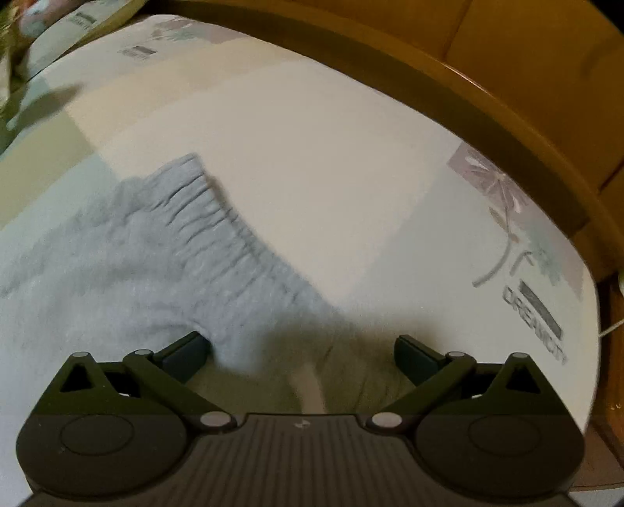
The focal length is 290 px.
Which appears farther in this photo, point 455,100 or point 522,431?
point 455,100

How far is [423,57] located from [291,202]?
0.259 m

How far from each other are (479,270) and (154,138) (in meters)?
0.251

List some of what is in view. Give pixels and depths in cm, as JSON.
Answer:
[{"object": "waistband", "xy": [218, 218], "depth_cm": 14.2}]

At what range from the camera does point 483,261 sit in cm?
17.0

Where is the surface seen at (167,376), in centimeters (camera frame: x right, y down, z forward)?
(-3.8, 3.0, 7.1)

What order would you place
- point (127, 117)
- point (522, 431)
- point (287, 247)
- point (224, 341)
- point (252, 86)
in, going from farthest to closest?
point (252, 86) → point (127, 117) → point (287, 247) → point (224, 341) → point (522, 431)

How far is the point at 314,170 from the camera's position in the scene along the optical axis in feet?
0.613

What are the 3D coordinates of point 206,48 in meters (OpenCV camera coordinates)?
(-0.123, -0.276, 0.273)

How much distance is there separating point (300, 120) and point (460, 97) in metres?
0.198

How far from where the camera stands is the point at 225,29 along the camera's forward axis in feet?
1.038

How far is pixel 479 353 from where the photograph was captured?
14.0 centimetres

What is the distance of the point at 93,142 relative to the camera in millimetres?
180

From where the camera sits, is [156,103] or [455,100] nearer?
[156,103]

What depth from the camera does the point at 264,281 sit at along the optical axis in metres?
0.137

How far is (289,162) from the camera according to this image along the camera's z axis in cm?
18.7

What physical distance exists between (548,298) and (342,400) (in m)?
0.180

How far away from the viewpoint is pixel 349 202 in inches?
6.98
